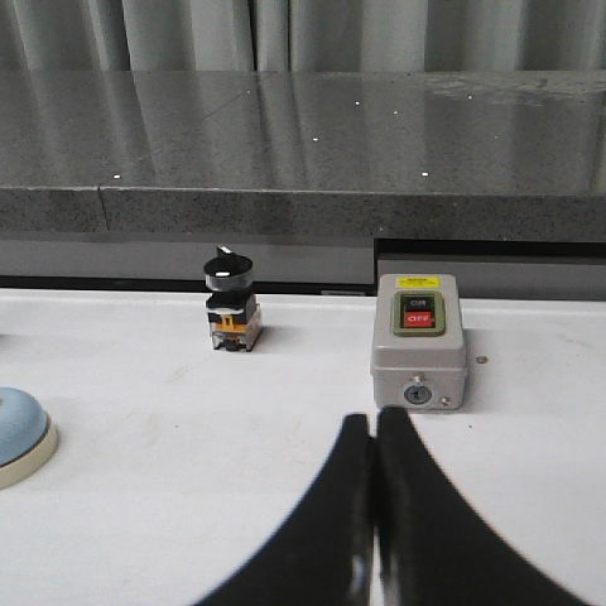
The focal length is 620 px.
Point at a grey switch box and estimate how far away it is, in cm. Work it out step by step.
Pixel: (419, 346)
Endpoints: (373, 342), (463, 342)
Size in the image = 463 - 373 = 90 px
Real size ≈ 5.6 cm
Depth = focal length * real size / size in the image = 620 * 5.6 / 90 = 38.6 cm
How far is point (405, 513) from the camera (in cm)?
7.8
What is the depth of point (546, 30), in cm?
104.4
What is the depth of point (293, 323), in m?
0.502
